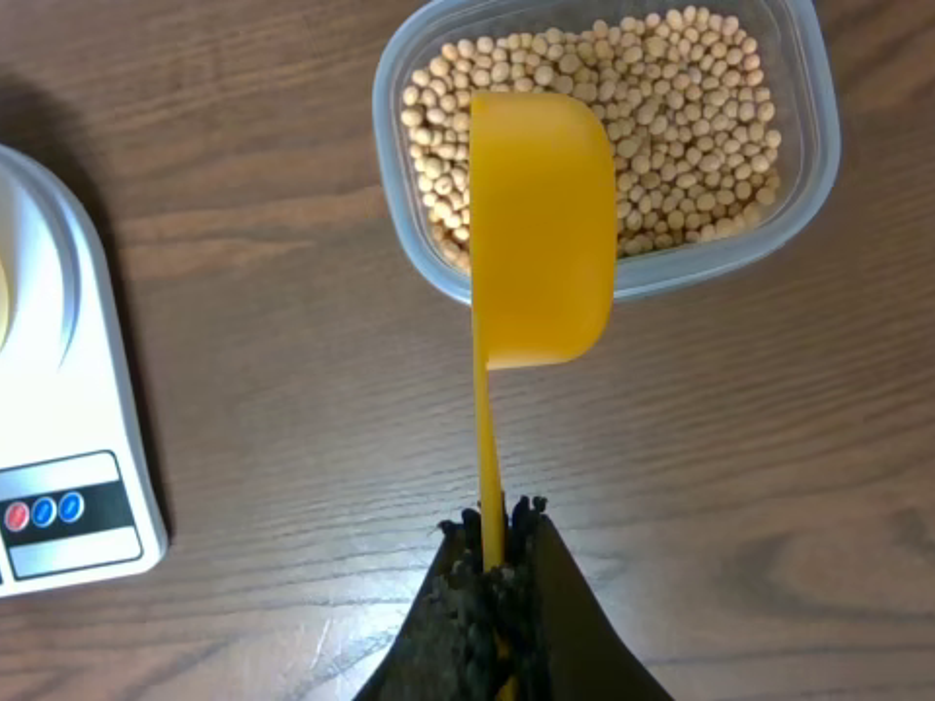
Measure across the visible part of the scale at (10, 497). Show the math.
Real span ≈ 21.0 cm
Opposite edges: (16, 152), (16, 594)
Apparent span = 594 − 152 = 442 px
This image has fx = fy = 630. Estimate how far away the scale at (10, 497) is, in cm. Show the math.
Distance = focal length × real span ÷ apparent span = 630 × 21.0 ÷ 442 = 29.9 cm
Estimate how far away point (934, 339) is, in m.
0.285
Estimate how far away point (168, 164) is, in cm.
30.9
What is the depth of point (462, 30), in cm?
23.5
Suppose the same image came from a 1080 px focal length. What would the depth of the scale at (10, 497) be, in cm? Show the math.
Distance = focal length × real span ÷ apparent span = 1080 × 21.0 ÷ 442 = 51.3 cm
